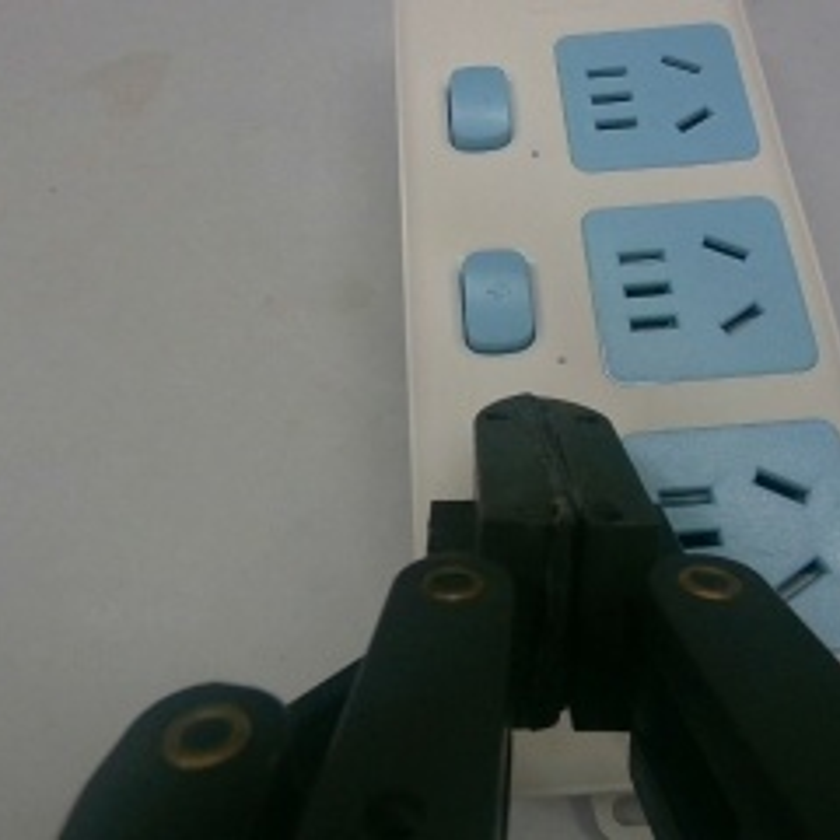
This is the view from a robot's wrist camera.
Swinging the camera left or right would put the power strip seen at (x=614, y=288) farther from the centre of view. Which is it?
left
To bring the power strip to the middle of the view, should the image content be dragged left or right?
left
